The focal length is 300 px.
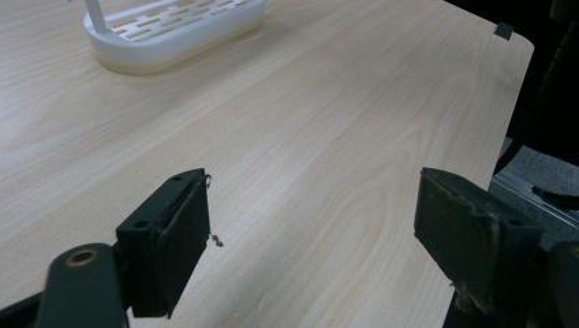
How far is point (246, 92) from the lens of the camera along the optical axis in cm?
23.3

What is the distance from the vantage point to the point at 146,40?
0.231m

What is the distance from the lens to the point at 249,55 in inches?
10.36

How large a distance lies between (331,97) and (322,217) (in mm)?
114

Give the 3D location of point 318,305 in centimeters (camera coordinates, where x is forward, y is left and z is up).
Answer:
(14.5, -1.4, -6.9)

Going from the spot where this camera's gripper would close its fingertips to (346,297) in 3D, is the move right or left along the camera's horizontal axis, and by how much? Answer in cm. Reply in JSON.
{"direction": "right", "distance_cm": 1.9}

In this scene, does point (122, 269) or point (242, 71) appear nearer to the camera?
point (122, 269)

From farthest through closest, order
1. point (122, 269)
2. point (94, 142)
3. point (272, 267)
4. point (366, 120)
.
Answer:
point (366, 120), point (94, 142), point (272, 267), point (122, 269)

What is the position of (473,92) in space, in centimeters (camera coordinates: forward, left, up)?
(29.5, -18.4, 7.2)

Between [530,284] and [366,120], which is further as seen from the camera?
[366,120]

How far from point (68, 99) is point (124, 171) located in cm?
7.5

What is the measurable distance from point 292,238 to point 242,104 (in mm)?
111

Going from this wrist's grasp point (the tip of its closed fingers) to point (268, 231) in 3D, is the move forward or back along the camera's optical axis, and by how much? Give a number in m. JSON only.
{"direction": "forward", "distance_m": 0.050}

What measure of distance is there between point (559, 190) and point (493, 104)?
121.3cm

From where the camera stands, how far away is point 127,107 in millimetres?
201

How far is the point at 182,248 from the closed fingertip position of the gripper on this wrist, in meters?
0.055

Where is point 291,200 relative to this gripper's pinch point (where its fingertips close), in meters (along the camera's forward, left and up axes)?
(0.065, 0.008, -0.014)

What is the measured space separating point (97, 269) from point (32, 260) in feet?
0.377

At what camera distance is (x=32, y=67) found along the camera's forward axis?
0.677 ft

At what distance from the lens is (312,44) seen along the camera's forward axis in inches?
11.61

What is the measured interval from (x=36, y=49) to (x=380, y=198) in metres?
0.270

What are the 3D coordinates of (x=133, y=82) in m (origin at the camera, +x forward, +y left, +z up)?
(0.216, 0.115, 0.060)

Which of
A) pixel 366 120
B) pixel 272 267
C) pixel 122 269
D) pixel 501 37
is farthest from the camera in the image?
pixel 501 37

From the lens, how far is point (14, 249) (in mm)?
136

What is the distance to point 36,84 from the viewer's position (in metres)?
0.198

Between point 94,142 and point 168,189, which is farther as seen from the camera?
point 94,142

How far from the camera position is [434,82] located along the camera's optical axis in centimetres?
29.3
